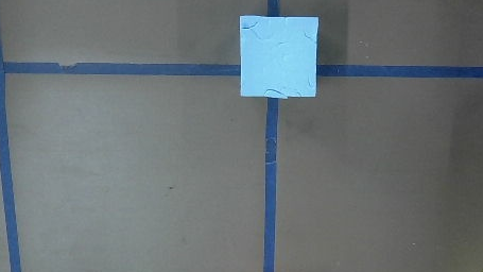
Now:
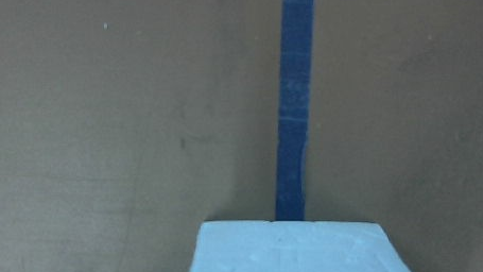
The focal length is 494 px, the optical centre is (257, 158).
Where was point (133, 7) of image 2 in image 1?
out of view
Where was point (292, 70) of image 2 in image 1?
out of view
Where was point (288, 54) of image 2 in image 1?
out of view
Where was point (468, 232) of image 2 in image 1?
[345, 25]
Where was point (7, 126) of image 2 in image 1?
out of view
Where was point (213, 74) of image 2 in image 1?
out of view
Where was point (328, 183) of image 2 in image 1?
[288, 5]
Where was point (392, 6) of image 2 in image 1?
out of view
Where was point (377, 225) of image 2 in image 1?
[308, 22]
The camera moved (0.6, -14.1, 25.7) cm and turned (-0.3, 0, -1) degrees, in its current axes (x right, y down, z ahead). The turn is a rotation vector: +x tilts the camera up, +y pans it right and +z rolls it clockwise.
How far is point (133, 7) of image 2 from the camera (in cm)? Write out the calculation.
Match in image 1: out of view, so can't triangulate
Depth by eye ≈ 15.6 cm
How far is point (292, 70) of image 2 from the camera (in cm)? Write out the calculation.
Match in image 1: out of view, so can't triangulate
Depth by eye ≈ 15.9 cm
